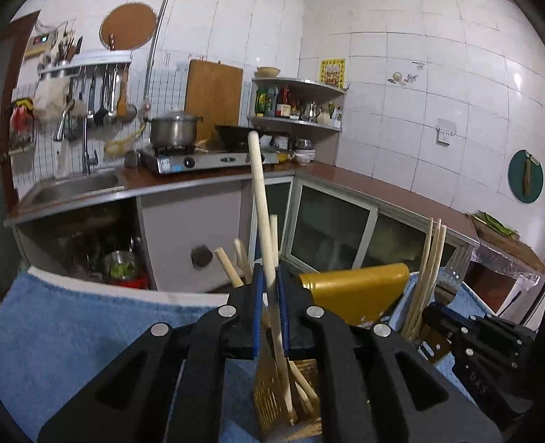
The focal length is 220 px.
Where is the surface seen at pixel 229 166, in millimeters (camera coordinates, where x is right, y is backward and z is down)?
(-212, -1035, -272)

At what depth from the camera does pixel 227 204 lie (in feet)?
3.679

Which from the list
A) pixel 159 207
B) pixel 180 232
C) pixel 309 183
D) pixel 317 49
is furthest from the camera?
pixel 317 49

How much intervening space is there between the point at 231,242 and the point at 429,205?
1.212 metres

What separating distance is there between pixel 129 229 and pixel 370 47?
6.964ft

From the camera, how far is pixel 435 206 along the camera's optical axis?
3.467 feet

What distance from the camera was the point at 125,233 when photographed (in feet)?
3.333

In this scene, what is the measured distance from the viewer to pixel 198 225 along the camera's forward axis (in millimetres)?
1039

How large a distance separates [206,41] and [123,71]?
616 millimetres

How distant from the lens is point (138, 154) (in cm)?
99.8

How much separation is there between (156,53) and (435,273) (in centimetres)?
154.3

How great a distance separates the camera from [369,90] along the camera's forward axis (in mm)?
1316

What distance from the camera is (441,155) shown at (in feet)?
3.527

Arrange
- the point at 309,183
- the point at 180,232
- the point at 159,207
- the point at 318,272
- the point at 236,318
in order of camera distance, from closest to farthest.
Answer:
the point at 236,318 < the point at 159,207 < the point at 180,232 < the point at 309,183 < the point at 318,272

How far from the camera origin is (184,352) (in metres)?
0.062

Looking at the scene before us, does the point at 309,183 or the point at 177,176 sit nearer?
the point at 177,176

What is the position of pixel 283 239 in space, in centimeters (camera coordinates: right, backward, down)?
(7.9, -149.1, 12.0)

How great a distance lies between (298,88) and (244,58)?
1.609ft

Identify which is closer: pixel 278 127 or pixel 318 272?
pixel 318 272

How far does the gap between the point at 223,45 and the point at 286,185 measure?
113.2cm

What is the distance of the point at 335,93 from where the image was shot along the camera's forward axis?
146.3cm

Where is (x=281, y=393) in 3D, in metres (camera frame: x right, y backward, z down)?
(0.006, -0.100, 0.103)

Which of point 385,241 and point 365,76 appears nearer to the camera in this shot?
point 385,241
